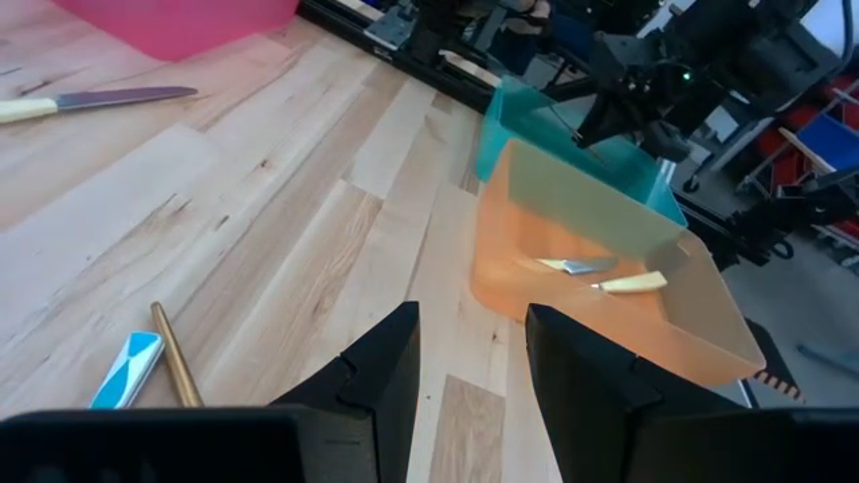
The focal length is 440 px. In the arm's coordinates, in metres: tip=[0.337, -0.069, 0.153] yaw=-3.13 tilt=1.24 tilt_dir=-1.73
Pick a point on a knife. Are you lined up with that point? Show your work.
Knife: at (61, 105)
Where the gripper would land if lowered straight down: below the picture
Error right in the picture ≈ -0.224 m
Error up in the picture ≈ 0.215 m
Picture right, in the arm's axes = (cos(yaw), sin(yaw)) = (cos(-3.13), sin(-3.13)) = (-1.000, -0.012)
Picture up, in the arm's axes = (-sin(yaw), cos(yaw)) = (0.012, -1.000)
Move = error right × picture right + error up × picture up = -0.224 × (-1.000, -0.012) + 0.215 × (0.012, -1.000) = (0.227, -0.212) m
New position = tip + move = (0.337, -0.069) + (0.227, -0.212) = (0.564, -0.281) m
Distance to move = √(0.227² + (-0.212)²) = 0.311 m
Lined up (within 0.02 m)? 0.311 ≥ 0.02, so no
